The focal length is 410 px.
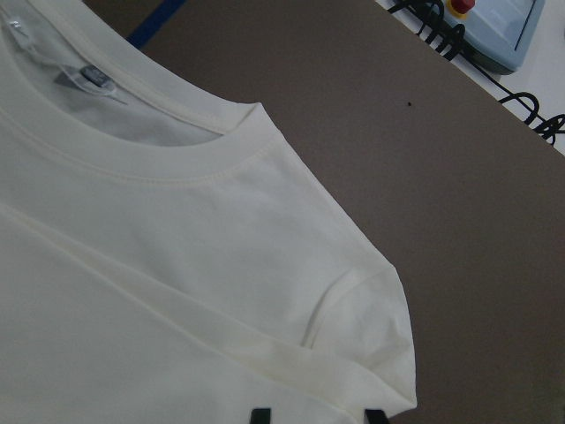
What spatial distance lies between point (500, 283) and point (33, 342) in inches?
12.21

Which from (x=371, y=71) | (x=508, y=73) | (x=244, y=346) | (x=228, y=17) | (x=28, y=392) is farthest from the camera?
(x=508, y=73)

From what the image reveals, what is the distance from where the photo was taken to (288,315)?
9.36 inches

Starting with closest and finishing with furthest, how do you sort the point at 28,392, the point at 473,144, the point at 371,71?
the point at 28,392 → the point at 371,71 → the point at 473,144

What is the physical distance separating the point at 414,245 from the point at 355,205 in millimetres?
54

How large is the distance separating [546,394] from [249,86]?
0.311m

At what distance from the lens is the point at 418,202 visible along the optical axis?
0.308 meters

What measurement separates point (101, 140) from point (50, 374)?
0.394ft

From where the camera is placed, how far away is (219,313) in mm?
222

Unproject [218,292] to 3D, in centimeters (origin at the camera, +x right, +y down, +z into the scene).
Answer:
(-3.6, 4.5, 22.5)

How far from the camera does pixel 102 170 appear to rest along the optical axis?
220mm

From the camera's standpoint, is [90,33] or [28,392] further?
[90,33]

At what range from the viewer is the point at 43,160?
209mm

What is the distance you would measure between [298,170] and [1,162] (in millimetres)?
165

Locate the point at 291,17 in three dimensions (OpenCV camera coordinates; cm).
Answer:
(0.6, -14.9, 31.4)

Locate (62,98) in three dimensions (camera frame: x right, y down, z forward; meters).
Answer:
(-0.121, -0.061, 0.223)

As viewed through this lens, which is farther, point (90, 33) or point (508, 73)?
point (508, 73)

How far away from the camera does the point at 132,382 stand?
0.641 feet

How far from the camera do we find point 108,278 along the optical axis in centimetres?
20.5

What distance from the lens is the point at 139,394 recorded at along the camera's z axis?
0.640ft

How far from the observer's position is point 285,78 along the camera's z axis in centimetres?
29.2

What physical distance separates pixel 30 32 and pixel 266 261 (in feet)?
0.606

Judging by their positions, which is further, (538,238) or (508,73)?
(508,73)
